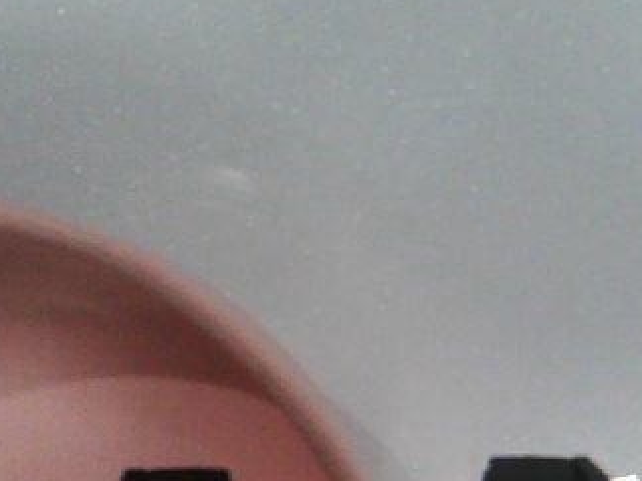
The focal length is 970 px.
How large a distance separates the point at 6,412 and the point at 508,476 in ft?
0.35

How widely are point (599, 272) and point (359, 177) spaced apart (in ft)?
0.14

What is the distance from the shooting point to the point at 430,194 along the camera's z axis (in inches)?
6.60

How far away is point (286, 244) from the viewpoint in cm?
17.1

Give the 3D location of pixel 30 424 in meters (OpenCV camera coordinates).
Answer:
(-0.053, 0.033, 0.177)

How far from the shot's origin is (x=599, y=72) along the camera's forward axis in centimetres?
16.3

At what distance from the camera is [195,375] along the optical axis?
17.0cm

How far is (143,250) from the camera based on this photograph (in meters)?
0.18

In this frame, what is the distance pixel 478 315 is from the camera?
169mm

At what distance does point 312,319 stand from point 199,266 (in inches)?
0.88

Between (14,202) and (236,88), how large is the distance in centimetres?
4.7

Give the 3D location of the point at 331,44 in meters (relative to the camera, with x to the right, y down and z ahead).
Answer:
(0.002, -0.033, 0.168)

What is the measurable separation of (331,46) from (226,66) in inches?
0.73

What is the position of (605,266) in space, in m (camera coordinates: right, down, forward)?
(0.048, 0.004, 0.165)

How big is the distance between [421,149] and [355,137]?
0.037 ft

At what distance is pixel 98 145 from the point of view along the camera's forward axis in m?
0.18

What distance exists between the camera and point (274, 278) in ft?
0.56

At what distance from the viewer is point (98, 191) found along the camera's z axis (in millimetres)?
177
